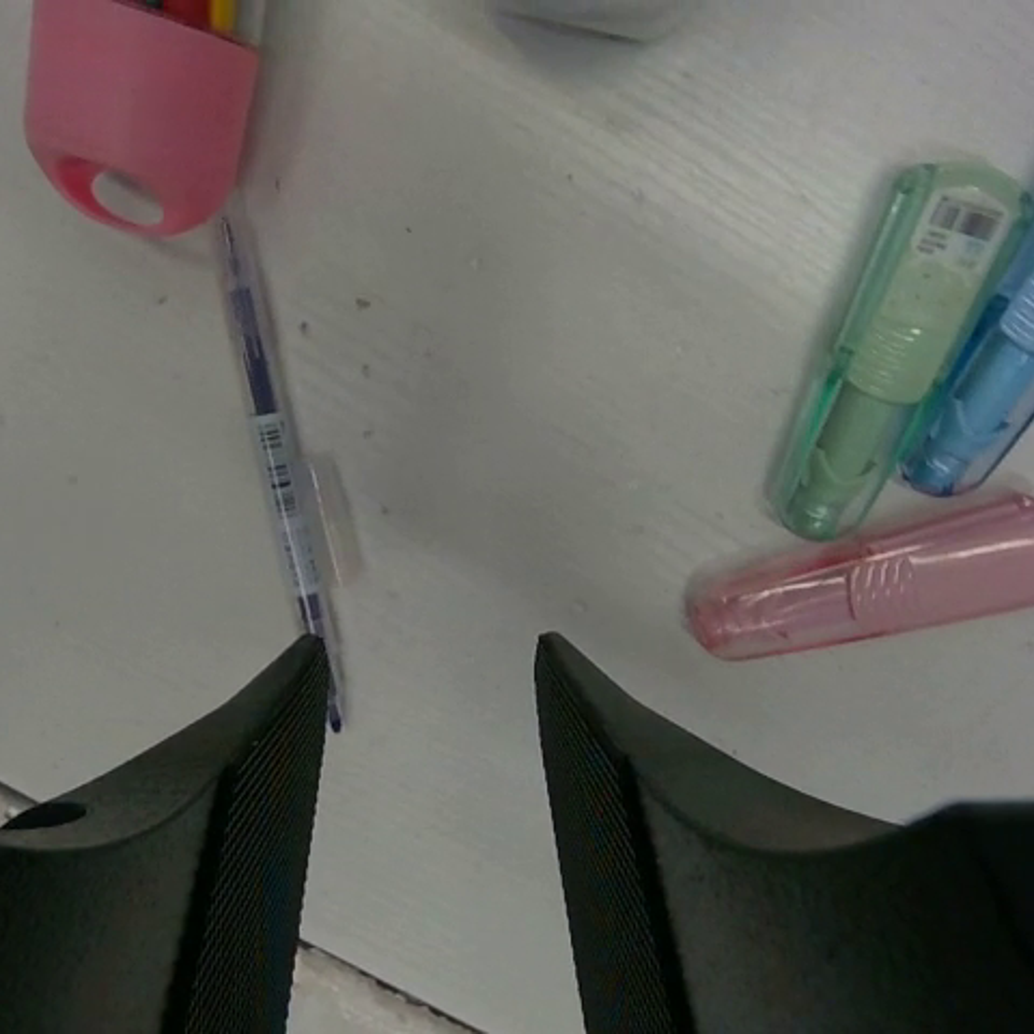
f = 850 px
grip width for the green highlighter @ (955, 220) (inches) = 0.9
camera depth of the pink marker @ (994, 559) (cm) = 19.5
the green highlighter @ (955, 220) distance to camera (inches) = 6.7
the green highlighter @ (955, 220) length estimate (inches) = 3.4
